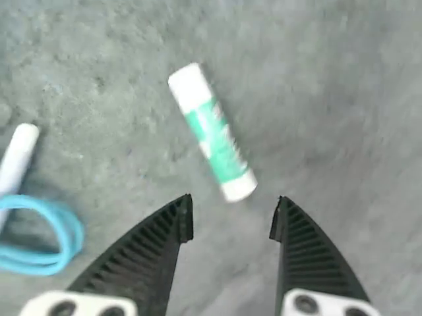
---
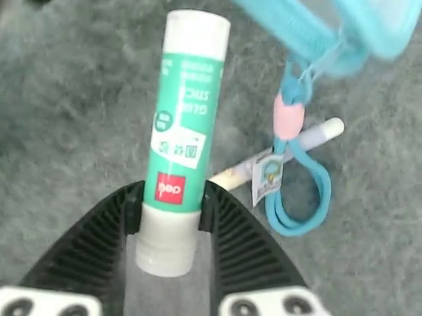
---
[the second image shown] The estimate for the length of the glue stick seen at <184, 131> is 9.2 cm.
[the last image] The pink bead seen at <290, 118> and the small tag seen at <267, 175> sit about 4.6 cm from each other.
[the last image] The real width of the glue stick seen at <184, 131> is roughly 2.1 cm.
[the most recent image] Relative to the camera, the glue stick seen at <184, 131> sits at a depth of 11.2 cm.
